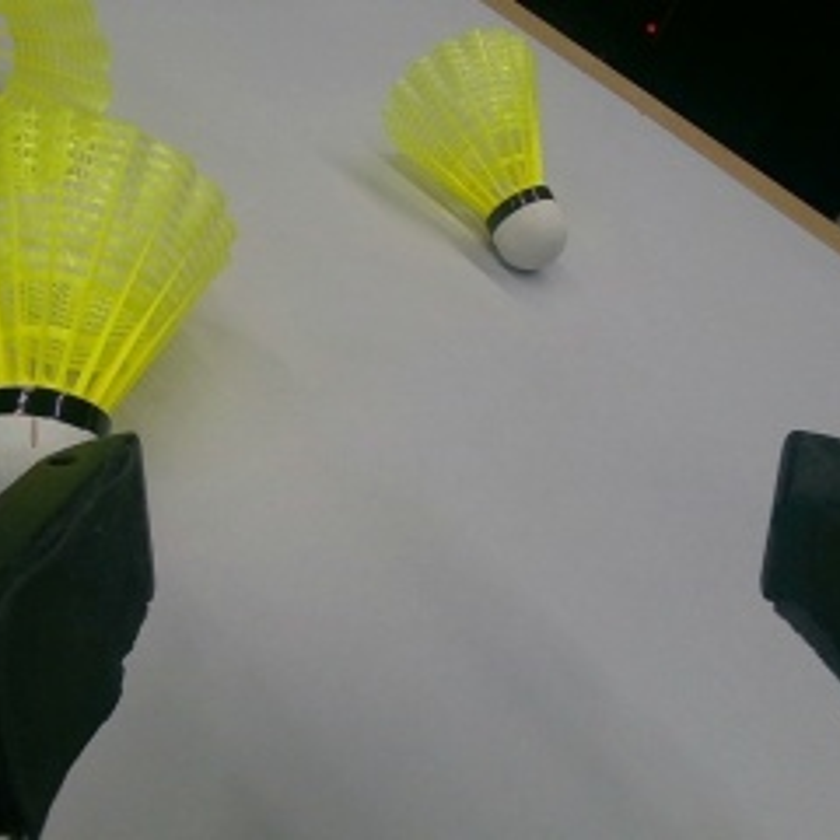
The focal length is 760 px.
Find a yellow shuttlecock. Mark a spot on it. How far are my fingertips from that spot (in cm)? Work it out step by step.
Where the fingertips would meet: at (451, 464), depth ≈ 11.2 cm
Yellow shuttlecock: at (460, 113), depth ≈ 27.4 cm
Forward = object depth - fingertip depth = 27.4 - 11.2 = 16.2 cm
Right of the fingertips ≈ 1.6 cm
Down from the fingertips ≈ -11.7 cm
Total distance = √(forward² + right² + down²) = √(16.2² + 1.6² + (-11.7)²) = 20.0 cm
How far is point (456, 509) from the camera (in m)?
0.201
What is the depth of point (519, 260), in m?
0.278
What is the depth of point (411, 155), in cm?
29.8
